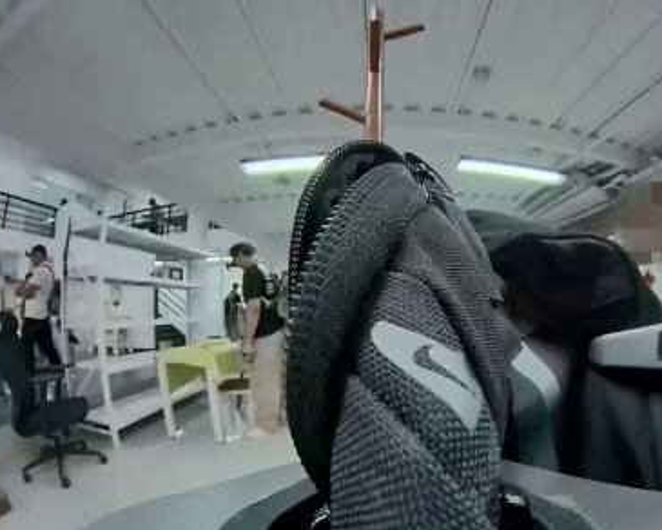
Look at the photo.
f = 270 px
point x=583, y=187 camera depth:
253 centimeters.
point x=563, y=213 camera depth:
332 centimeters.
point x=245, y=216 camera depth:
459 centimeters.
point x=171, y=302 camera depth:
383 centimeters.
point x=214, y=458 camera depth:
179 centimeters.
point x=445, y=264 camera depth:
8 centimeters.
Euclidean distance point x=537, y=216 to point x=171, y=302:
569 centimeters.
